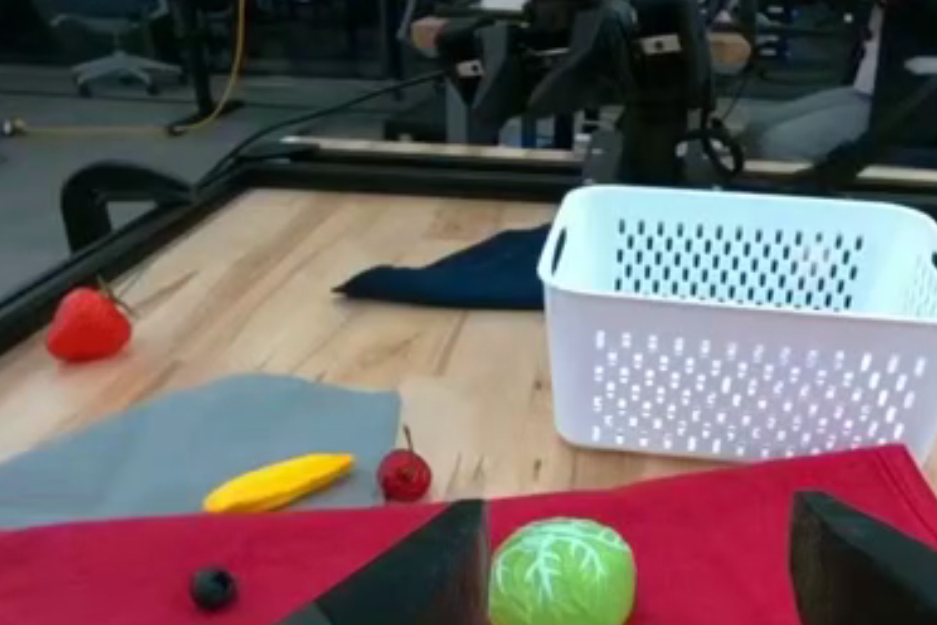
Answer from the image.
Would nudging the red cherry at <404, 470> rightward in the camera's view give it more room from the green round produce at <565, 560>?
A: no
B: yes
A
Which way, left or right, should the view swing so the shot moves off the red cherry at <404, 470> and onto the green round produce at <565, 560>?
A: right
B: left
A
